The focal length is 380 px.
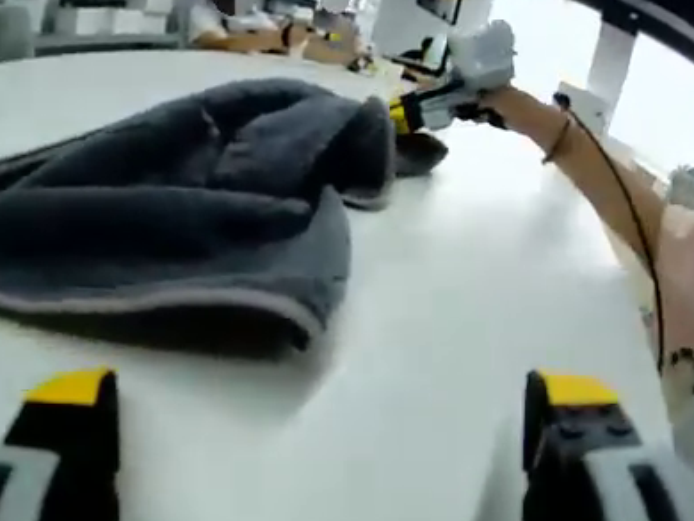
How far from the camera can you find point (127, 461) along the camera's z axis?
0.339 feet

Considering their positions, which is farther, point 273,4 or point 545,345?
point 273,4

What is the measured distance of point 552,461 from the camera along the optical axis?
0.069 m

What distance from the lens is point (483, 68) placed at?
1.100ft

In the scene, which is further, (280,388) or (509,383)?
(509,383)

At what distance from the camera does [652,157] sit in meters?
4.165

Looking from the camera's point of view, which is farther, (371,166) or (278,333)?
(371,166)

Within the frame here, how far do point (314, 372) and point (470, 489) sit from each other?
0.089 metres

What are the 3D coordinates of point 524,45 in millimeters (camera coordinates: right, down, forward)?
(2863, -3278, 4693)

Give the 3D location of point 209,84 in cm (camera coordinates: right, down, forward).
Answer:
(-25.9, -32.2, 60.7)

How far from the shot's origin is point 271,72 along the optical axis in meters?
0.883

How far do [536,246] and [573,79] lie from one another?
19.830ft

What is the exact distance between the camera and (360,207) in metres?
0.323

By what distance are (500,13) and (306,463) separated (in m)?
6.480

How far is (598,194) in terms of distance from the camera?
14.24 inches

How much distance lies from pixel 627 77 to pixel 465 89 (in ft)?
20.456

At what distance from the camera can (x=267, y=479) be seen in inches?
4.64

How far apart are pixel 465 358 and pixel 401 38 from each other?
6120 millimetres

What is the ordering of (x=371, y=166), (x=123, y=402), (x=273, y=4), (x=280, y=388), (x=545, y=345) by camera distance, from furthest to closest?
(x=273, y=4), (x=371, y=166), (x=545, y=345), (x=280, y=388), (x=123, y=402)

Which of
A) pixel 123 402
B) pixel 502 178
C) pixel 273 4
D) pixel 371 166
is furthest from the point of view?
pixel 273 4

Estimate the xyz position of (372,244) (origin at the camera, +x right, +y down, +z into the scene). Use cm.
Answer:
(1.9, -1.2, 27.7)

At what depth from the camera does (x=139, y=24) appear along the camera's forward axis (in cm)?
162.0

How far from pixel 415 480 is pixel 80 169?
22.9 cm
